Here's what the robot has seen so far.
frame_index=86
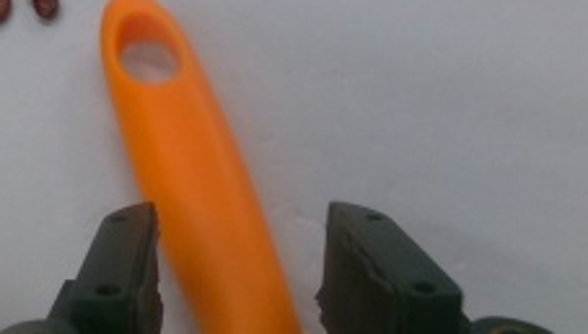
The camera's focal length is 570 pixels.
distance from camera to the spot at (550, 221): 14 centimetres.
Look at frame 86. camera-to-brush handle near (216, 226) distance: 10 centimetres.
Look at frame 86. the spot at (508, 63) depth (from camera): 17 centimetres.
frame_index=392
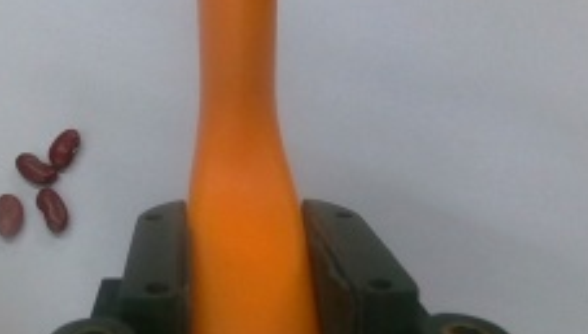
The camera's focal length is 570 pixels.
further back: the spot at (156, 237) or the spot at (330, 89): The spot at (330, 89).
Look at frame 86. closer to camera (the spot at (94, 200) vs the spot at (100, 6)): The spot at (94, 200).
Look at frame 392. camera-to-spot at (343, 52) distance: 22 centimetres.
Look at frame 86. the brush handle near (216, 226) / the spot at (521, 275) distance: 7 centimetres.
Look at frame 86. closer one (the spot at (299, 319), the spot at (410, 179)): The spot at (299, 319).
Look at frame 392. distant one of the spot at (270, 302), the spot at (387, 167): The spot at (387, 167).
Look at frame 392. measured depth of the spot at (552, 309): 17 centimetres.
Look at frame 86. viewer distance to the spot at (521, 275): 14 centimetres.
